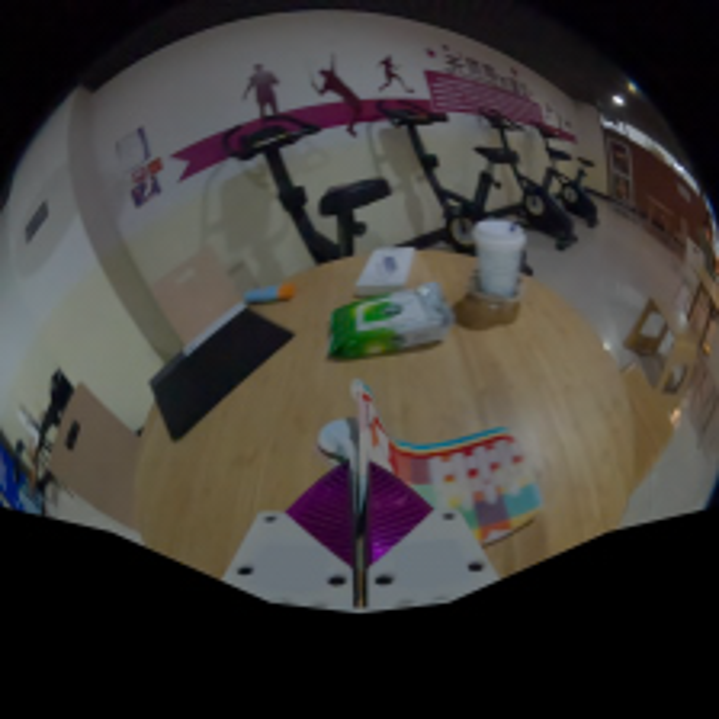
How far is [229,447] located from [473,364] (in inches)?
15.58

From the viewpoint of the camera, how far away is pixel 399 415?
371mm

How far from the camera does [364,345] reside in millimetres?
455

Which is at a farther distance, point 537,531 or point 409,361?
point 409,361

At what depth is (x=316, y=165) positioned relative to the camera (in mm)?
1670

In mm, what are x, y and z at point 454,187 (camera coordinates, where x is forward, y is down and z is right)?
(2274, -1675, 926)

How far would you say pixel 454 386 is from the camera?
1.259 feet

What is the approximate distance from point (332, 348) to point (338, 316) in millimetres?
68

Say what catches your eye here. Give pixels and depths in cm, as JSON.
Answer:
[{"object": "white roll", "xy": [495, 255], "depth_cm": 39.7}, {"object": "wood-look floor", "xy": [418, 402], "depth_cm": 37.9}]

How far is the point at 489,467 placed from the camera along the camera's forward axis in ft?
0.889

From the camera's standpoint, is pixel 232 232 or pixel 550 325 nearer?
pixel 550 325

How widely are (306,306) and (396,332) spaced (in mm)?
266

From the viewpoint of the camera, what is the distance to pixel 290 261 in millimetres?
2036

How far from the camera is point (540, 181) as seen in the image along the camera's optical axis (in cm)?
275.8

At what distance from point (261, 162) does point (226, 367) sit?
5.506 ft

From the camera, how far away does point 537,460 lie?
0.897ft

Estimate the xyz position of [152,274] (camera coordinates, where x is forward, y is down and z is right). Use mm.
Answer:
(1460, -575, -1418)

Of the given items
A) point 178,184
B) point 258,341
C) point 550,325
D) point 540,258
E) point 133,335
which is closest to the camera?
point 550,325
